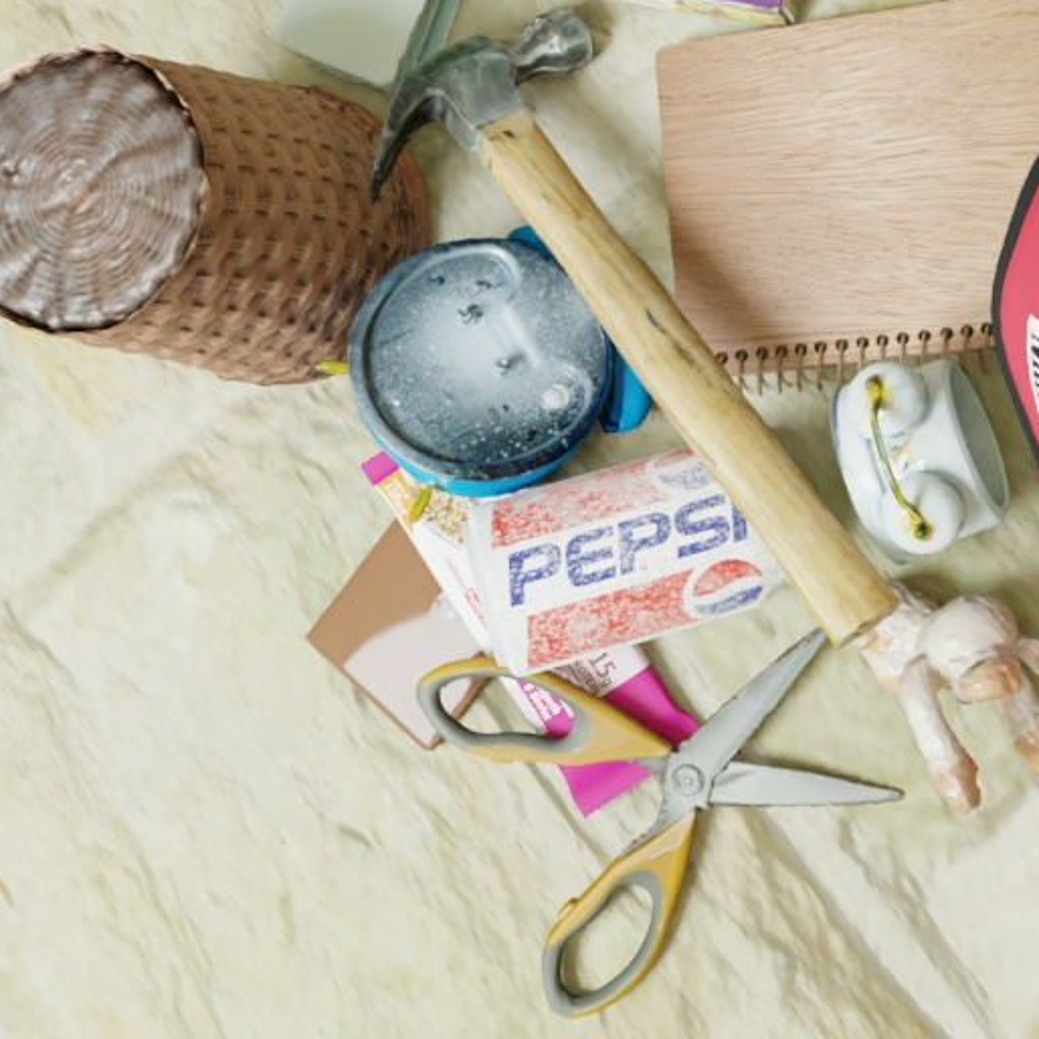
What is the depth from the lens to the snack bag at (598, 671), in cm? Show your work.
Edges: (380, 450), (608, 804)
Actual size parallel to the image plane ~ 19.7 cm
Size in pixels = sqrt((608 - 380)**2 + (804 - 450)**2) = 421 px
Focal length ~ 1850 px
Distance from the camera = focal length * actual size / size in pixels = 1850 * 19.7 / 421 = 86.6 cm
